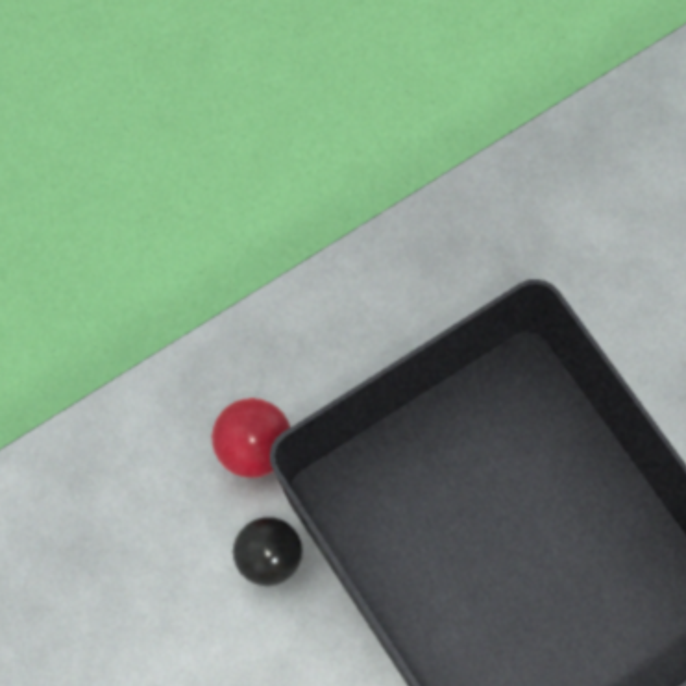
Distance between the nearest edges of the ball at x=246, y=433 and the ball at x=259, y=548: 26 mm
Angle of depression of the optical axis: 71°
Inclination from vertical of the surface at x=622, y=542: 90°
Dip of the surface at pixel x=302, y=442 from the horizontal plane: 90°
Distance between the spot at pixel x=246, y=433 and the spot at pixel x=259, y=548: 70 mm
